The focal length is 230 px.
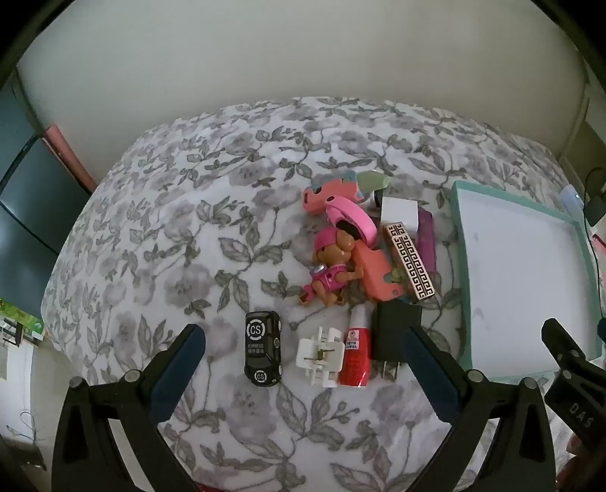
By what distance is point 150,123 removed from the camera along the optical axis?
58.8 cm

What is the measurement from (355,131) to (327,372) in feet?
1.20

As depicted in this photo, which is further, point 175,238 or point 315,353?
point 175,238

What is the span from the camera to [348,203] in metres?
0.22

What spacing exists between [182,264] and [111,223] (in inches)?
10.68

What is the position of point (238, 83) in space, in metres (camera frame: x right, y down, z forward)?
(-0.167, -0.461, 0.461)

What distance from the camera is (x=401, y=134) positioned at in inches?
13.10

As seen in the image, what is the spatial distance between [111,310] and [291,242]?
29.9 cm

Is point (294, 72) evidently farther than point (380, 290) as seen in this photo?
Yes

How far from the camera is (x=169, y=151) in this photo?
0.45 meters

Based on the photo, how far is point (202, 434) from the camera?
0.574 ft

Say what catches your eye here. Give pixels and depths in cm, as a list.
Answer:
- white charger cube (400, 216): 23.0 cm
- black toy car (263, 352): 18.8 cm
- red tube (354, 358): 18.1 cm
- floral bedspread (171, 227): 31.4 cm
- purple lighter (426, 242): 22.9 cm
- black plug adapter (394, 333): 17.6 cm

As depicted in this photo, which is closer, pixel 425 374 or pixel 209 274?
pixel 425 374

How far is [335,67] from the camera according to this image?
1.273ft

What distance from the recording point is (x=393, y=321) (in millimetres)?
180

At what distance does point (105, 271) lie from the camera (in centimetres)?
30.5

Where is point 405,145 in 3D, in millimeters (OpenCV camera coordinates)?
(166, -185, 315)

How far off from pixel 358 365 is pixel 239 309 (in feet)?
0.44
